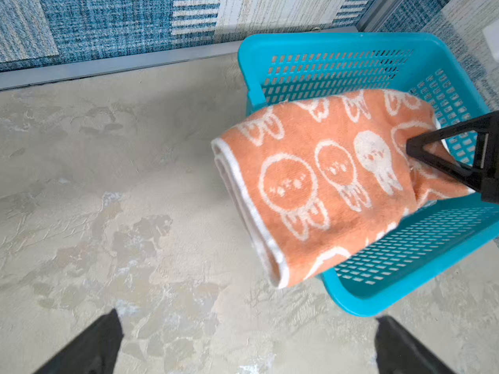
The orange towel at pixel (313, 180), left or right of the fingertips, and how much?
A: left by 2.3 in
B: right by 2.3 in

B

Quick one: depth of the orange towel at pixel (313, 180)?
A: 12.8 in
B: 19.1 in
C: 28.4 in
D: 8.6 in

D

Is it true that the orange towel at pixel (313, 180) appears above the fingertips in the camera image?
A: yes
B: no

A

